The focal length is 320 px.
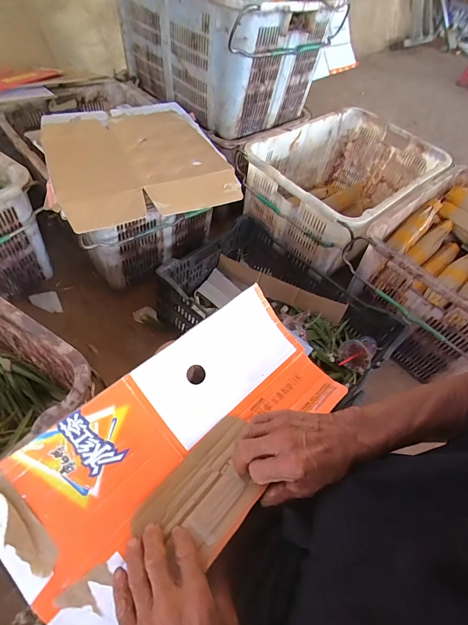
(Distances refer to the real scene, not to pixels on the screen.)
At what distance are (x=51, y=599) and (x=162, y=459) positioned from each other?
15.4cm

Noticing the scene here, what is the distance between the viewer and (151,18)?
91.6 cm

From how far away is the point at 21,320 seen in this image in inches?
22.23

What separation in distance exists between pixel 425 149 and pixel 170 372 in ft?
4.39

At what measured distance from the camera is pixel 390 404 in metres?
0.39

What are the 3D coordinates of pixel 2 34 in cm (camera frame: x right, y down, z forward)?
(-84.9, -101.7, 118.7)

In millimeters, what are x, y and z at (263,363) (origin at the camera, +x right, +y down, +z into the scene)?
(43, 75, 474)

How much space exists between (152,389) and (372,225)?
2.493 feet

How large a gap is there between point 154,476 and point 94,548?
0.280 feet

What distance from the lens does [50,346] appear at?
54.7 centimetres

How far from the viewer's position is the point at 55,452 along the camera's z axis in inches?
13.82

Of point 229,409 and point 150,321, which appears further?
point 150,321

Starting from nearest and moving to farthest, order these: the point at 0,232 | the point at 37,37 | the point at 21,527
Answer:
the point at 21,527 → the point at 0,232 → the point at 37,37

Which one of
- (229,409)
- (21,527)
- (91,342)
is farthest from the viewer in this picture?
(91,342)

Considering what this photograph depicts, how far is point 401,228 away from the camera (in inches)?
38.81

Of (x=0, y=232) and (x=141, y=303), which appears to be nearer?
(x=0, y=232)

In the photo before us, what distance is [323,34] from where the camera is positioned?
113.7 centimetres

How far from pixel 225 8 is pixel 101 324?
0.88 metres

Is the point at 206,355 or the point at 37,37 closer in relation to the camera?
the point at 206,355

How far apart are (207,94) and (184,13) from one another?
0.20 metres

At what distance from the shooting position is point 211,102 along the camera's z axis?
1.01 m

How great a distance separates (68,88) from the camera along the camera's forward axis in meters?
1.05

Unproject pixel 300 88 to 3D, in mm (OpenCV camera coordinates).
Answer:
(249, -845, 1221)
